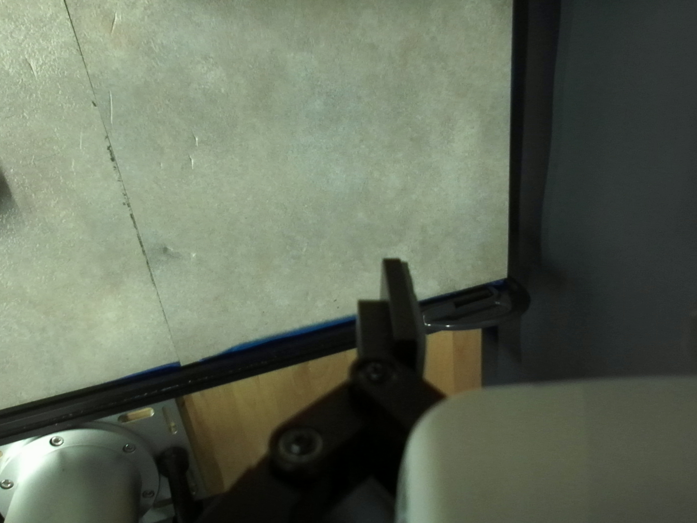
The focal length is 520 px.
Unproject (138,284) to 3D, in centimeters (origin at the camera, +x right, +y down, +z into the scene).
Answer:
(-16.0, 1.7, 39.0)

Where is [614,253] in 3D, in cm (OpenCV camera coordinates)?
(22.6, -0.7, 44.4)

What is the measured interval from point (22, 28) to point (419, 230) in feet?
1.031

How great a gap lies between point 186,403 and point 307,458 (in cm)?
39.1

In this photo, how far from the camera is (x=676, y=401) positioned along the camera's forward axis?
79mm

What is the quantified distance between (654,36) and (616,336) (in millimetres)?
246

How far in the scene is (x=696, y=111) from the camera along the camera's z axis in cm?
35.1

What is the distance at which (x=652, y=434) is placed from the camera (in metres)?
0.073

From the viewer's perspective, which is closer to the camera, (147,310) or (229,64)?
(229,64)

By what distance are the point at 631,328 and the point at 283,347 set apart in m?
0.297

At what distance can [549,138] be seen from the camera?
0.489 m

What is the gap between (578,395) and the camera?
0.080 meters

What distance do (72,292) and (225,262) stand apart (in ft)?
0.373

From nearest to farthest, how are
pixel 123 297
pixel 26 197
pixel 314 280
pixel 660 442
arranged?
pixel 660 442
pixel 26 197
pixel 123 297
pixel 314 280

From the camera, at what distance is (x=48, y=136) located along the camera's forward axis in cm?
33.3

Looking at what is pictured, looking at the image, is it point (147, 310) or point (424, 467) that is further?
point (147, 310)

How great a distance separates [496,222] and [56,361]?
1.257ft

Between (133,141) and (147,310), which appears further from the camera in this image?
(147,310)

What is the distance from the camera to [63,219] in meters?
0.356

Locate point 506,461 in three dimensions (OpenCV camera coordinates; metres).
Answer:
(0.021, 0.027, 0.070)

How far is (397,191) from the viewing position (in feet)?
1.392

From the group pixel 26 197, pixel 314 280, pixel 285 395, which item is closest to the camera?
pixel 26 197

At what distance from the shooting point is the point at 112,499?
0.378m
